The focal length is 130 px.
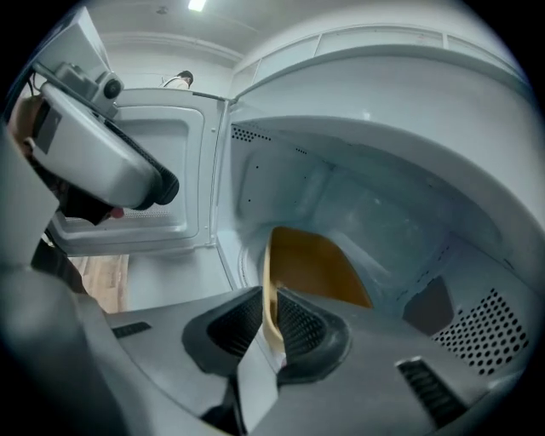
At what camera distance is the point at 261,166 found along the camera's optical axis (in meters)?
0.209

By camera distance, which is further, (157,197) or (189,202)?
(189,202)

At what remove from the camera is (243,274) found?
0.167 meters

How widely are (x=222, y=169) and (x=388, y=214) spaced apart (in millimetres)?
334

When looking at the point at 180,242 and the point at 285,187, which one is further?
the point at 285,187

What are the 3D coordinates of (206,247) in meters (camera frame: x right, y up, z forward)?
(-0.132, -0.051, 0.237)

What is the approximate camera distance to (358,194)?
0.270 meters

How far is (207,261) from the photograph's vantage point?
0.704 ft

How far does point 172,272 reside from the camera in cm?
17.1

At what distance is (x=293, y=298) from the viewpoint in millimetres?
85

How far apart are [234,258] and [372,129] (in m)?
0.202

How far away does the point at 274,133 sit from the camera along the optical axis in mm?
164

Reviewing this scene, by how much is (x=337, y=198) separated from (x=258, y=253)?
0.792ft

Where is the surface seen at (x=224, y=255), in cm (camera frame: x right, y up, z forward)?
(-7.5, -5.3, 18.9)

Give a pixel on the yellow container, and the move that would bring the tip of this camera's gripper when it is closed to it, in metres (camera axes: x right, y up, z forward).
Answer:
[316, 265], offset (0.078, -0.017, 0.090)

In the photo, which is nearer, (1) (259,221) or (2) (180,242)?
(2) (180,242)

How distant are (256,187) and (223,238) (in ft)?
0.362

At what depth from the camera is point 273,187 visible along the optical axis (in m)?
0.252
